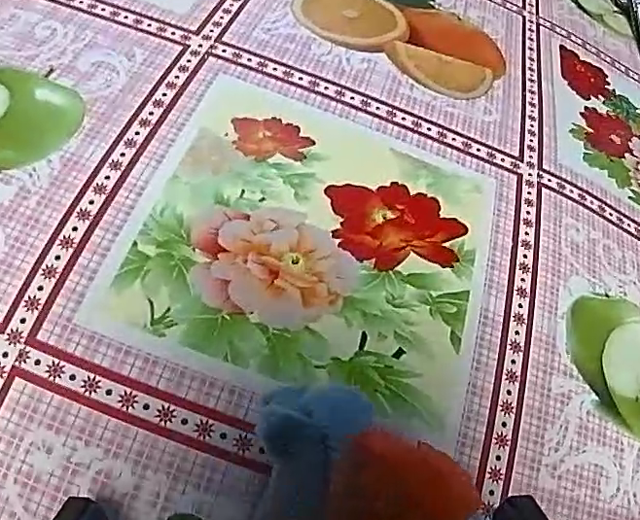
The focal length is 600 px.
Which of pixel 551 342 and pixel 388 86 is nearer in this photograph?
pixel 551 342

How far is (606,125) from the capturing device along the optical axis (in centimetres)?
23.9

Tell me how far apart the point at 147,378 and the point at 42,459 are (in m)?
0.03

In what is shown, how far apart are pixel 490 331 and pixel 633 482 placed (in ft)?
0.21

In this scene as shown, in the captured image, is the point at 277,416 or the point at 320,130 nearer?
the point at 277,416

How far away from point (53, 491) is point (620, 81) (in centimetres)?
29.6

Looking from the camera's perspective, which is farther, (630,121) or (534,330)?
(630,121)

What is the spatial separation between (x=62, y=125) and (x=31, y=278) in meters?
0.05

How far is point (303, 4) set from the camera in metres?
0.22

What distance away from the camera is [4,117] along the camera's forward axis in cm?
15.7

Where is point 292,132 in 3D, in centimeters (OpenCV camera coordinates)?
(-0.8, -4.0, 18.4)

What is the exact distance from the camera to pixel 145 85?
0.18m

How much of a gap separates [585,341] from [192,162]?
12.8cm

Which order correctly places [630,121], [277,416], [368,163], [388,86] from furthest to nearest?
[630,121], [388,86], [368,163], [277,416]

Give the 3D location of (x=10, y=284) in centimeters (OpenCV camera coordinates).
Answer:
(-7.6, 0.4, 13.3)

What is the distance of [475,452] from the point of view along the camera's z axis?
5.60 inches

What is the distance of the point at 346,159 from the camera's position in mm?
183

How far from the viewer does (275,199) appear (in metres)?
0.17

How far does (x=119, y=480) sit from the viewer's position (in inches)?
4.63

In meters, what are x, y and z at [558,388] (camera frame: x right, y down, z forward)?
(0.068, 0.035, 0.159)

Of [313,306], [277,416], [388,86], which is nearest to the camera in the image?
[277,416]

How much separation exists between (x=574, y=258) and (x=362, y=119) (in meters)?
0.08

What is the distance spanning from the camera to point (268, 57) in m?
0.20
